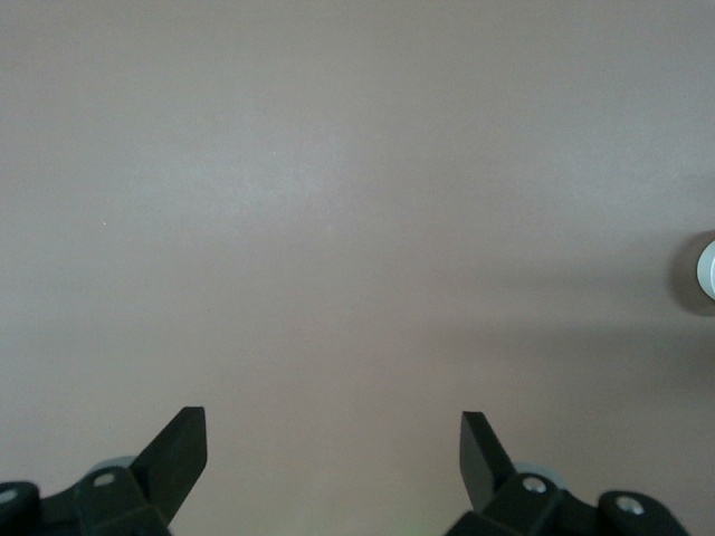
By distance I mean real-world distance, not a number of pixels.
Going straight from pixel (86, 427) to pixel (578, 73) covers 91.2 centimetres.
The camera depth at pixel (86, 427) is 69.4 centimetres.
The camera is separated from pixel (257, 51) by 61.3 centimetres.
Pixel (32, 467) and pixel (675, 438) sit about 100.1 centimetres from each other.
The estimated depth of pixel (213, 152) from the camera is 63.3 centimetres.
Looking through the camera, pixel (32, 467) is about 70.9 centimetres away.
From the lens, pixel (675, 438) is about 61.8 centimetres away.
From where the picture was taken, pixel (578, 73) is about 58.4 centimetres away.
